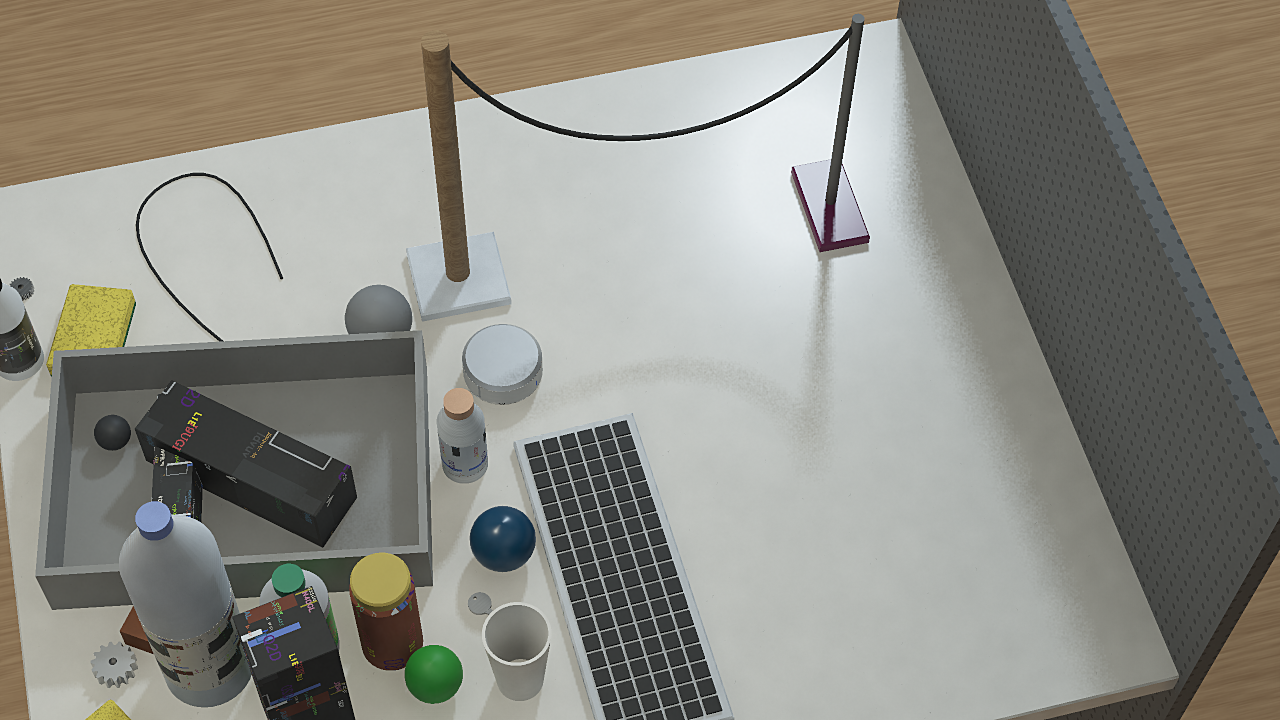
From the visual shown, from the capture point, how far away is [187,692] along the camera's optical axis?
204.5 centimetres

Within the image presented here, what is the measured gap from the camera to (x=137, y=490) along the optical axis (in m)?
2.196

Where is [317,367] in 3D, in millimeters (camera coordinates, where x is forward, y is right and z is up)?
(2250, -341, -8)

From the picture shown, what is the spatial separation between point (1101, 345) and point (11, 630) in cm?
153.5

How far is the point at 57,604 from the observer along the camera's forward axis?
83.30 inches

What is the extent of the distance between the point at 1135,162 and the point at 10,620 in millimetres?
1660

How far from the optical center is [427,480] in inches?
84.77

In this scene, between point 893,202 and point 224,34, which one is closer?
point 893,202

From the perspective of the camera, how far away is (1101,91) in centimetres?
202.6

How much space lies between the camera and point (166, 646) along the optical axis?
195.7cm

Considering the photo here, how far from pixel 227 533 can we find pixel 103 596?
139 millimetres

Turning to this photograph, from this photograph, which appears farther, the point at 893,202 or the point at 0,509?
the point at 0,509

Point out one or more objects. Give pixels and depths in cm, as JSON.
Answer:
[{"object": "gear", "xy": [23, 287], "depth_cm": 232.1}, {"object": "bottle", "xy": [462, 437], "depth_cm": 213.3}]

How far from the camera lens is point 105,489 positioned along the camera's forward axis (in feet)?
7.204

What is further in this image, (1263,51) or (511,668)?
(1263,51)

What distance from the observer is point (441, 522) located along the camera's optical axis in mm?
2185

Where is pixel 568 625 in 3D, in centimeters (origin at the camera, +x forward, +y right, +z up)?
(211.1, -7.1, -26.4)

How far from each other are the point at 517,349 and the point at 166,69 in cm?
135.0
